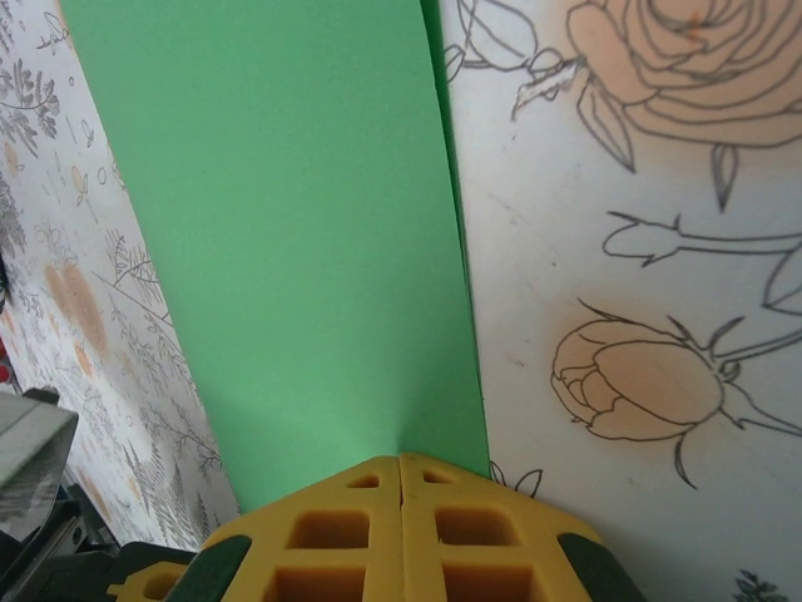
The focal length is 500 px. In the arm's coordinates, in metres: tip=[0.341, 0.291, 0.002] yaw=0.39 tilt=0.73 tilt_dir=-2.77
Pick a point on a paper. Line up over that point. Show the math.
Paper: pixel (287, 226)
Spot straight below the gripper: (408, 477)
Offset right in the image ≈ -0.028 m
Offset up in the image ≈ 0.044 m
Image right, in the arm's axes = (cos(yaw), sin(yaw)) = (cos(0.39), sin(0.39)) = (0.925, 0.380)
Image up, in the arm's axes = (-sin(yaw), cos(yaw)) = (-0.380, 0.925)
Move = offset right · image right + offset up · image up = -0.028 · (0.925, 0.380) + 0.044 · (-0.380, 0.925) = (-0.043, 0.030) m
Target = tip + move = (0.341, 0.291) + (-0.043, 0.030) = (0.298, 0.321) m
Distance to move = √((-0.043)² + 0.030²) = 0.052 m
Lined up to begin with (within 0.02 m)? 0.052 ≥ 0.02, so no
